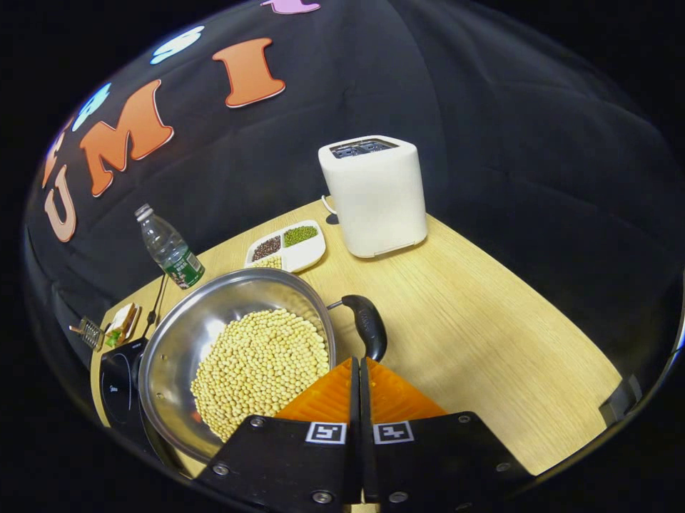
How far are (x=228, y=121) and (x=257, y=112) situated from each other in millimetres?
76

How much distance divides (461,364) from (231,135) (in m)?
0.66

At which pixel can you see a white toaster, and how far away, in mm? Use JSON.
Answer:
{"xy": [373, 195], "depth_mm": 244}

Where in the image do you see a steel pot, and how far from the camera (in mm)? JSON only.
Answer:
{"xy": [185, 343], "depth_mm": 231}

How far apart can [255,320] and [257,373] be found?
0.263ft

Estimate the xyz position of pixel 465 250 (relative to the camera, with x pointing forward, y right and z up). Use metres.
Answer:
(0.273, 0.164, 0.010)

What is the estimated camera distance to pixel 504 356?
14.8 cm

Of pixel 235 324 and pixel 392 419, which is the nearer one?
pixel 392 419

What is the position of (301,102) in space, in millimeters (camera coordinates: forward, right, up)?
(453, -113, 447)

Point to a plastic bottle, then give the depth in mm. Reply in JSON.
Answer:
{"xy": [170, 250], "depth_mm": 263}

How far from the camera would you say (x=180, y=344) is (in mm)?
226

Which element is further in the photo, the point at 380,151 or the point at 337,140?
the point at 337,140

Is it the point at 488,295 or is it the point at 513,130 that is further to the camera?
the point at 513,130

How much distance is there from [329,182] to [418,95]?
547 millimetres

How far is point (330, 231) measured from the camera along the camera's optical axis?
0.41 m

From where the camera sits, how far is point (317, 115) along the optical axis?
486 mm

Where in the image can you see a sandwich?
[121,323]

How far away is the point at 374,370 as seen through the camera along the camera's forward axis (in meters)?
0.12

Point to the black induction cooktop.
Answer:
(116,385)

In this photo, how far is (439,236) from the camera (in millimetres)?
311

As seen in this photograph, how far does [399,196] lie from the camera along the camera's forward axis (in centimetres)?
24.6

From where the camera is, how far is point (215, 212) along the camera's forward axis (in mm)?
537
